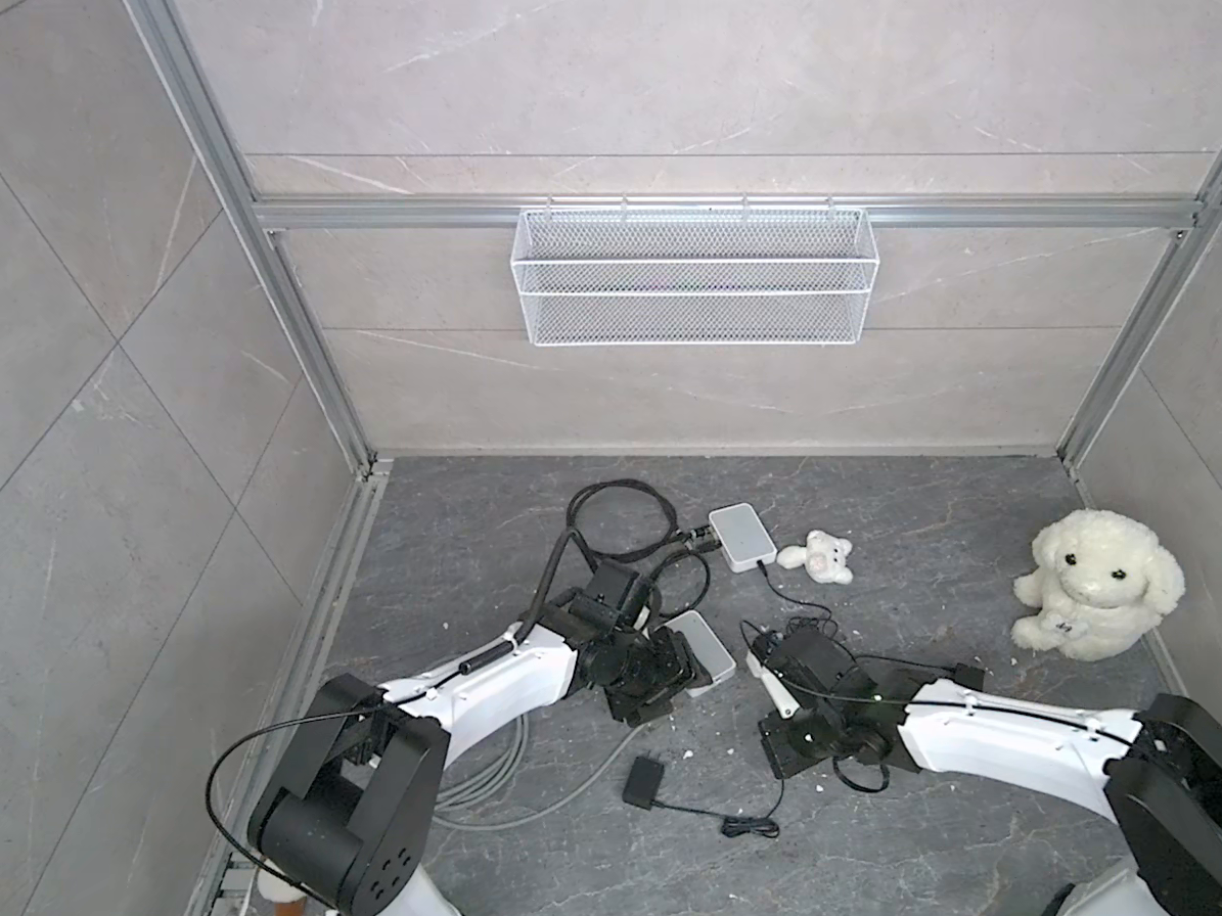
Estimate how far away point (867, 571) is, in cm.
108.4
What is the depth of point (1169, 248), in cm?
99.2
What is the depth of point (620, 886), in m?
0.816
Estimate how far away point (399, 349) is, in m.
1.116
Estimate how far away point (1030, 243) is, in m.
0.997
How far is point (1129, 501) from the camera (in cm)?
114.6
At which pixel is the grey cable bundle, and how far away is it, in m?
(524, 732), 0.913 m
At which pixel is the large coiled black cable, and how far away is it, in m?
(596, 487), 1.173 m
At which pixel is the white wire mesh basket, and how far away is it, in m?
(752, 284), 0.962 m
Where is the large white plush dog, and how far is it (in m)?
(1097, 588), 0.869 m
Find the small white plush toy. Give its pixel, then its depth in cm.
(822, 556), 105.2 cm
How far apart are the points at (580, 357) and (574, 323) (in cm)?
14.1
